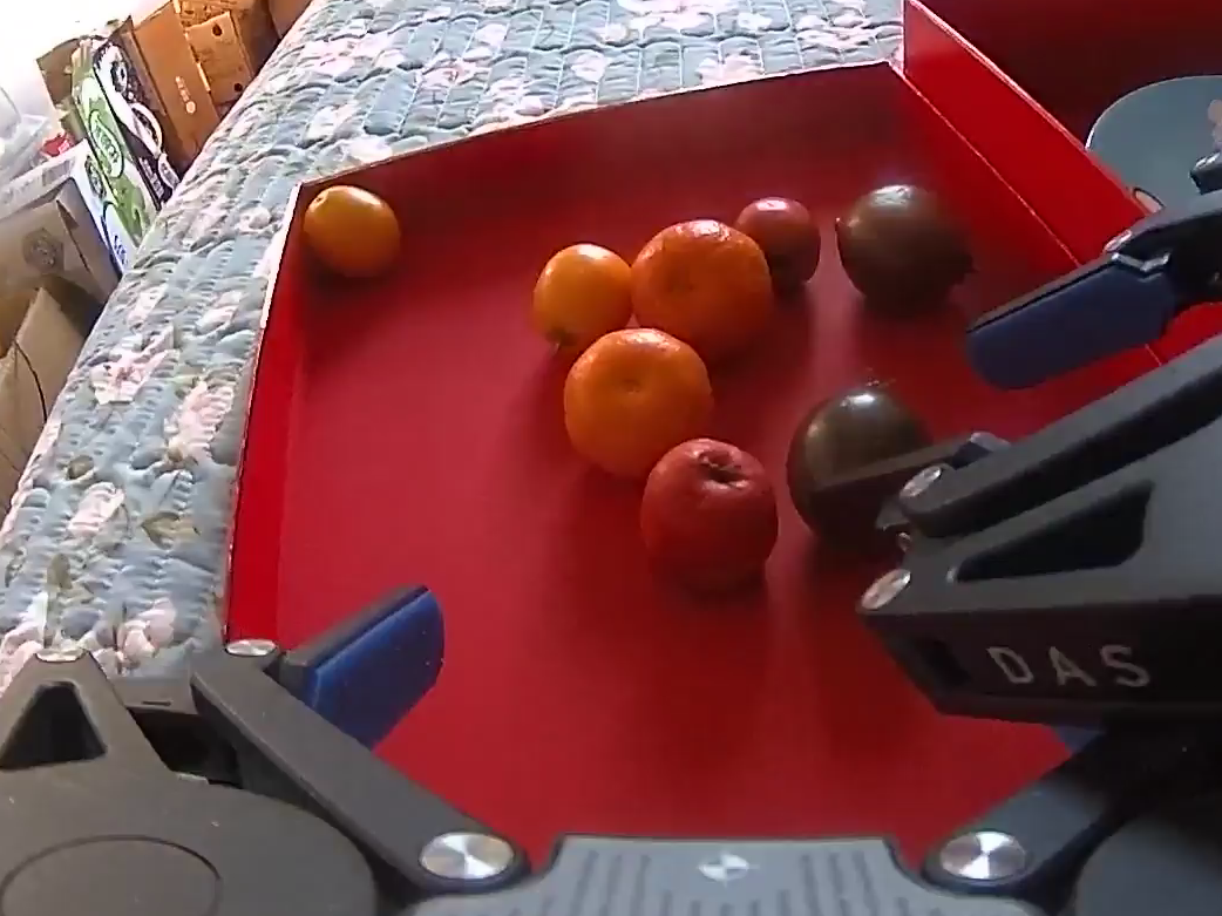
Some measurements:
What's the small red fruit at (711, 514)'s width? A rough figure will do.
Answer: roughly 3cm
What's the distance from my viewpoint to the orange fruit at (639, 392)? A rough figure will do.
Answer: roughly 22cm
